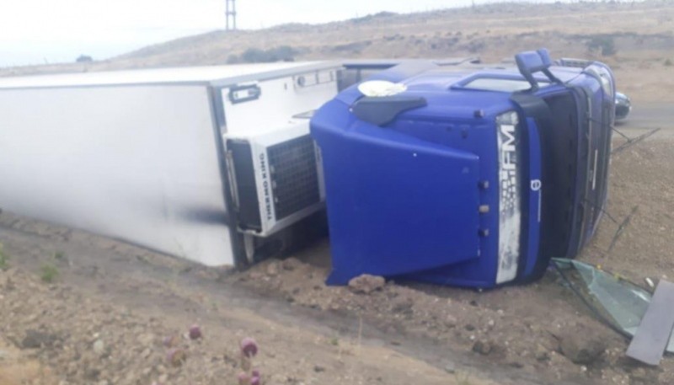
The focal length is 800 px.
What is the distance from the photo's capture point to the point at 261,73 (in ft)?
22.8

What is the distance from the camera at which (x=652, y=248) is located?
7031mm

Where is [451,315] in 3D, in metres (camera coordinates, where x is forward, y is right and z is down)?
(5.54, 0.79, 0.85)

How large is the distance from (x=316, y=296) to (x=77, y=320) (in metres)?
1.95

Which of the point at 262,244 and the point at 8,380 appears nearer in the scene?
the point at 8,380

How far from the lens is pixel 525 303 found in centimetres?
573

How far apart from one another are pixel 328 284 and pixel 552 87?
7.55ft

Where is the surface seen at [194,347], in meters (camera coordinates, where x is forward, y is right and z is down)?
(4.37, -0.78, 0.85)

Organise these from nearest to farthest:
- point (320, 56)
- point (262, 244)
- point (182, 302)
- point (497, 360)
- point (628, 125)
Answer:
point (497, 360) < point (182, 302) < point (262, 244) < point (628, 125) < point (320, 56)

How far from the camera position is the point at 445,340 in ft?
17.4

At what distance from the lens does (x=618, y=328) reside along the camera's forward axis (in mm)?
5277

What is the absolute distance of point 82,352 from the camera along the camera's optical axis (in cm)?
431

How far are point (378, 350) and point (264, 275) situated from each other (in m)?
1.94

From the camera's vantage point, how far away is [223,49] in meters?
42.8

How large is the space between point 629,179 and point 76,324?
20.9 feet

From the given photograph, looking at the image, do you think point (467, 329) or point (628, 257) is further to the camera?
point (628, 257)

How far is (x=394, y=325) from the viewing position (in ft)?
18.4

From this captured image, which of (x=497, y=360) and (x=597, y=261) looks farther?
(x=597, y=261)

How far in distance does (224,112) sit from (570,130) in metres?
2.68

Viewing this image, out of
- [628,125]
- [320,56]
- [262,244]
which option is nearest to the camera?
[262,244]

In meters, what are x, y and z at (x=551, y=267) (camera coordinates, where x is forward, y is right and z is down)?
(6.03, 1.62, 0.57)

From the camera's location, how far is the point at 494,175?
5.46 metres

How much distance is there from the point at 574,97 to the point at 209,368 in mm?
3280
